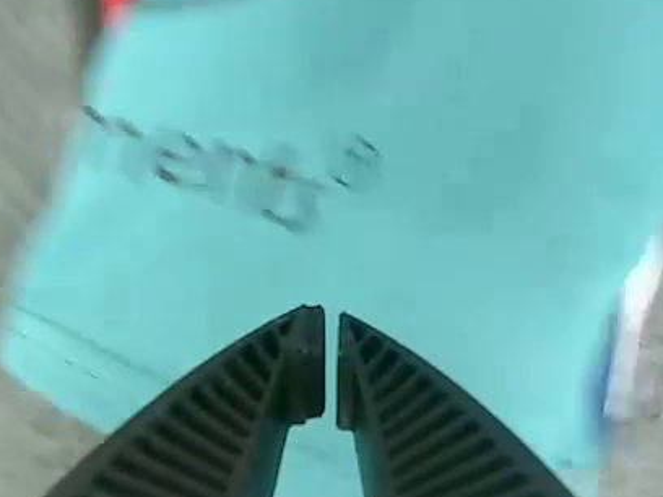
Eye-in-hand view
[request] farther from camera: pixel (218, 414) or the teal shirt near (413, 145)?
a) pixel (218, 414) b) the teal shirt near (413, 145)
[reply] b
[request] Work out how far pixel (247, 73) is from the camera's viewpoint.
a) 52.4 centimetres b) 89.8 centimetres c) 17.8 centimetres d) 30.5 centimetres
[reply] c
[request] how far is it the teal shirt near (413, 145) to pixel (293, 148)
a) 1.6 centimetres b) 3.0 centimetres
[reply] b
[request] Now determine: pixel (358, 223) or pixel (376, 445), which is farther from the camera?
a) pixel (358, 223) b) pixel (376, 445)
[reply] a
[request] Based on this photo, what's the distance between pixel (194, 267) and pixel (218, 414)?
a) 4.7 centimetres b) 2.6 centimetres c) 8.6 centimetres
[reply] c
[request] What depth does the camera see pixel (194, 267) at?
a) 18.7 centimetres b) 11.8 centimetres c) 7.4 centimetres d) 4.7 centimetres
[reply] a
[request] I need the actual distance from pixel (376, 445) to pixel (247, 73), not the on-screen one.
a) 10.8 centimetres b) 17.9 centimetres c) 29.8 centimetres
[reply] a
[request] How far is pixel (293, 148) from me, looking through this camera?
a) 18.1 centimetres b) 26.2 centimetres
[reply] a
